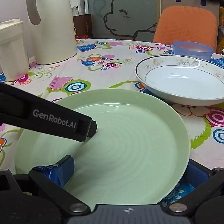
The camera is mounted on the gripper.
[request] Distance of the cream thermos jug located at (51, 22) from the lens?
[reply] about 36 cm
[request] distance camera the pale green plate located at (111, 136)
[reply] about 17 cm
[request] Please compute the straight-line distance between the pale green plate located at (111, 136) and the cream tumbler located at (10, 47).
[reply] about 33 cm
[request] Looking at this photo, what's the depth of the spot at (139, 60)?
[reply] about 39 cm
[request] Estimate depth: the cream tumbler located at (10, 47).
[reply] about 32 cm
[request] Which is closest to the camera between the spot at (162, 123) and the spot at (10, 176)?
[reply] the spot at (10, 176)
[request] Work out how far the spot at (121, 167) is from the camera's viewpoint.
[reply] about 14 cm
